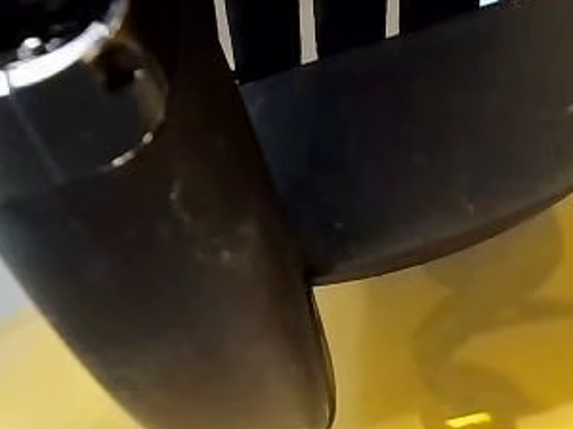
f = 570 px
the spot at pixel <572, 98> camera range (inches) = 3
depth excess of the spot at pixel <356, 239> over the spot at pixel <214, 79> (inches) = 1
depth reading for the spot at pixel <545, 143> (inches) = 3
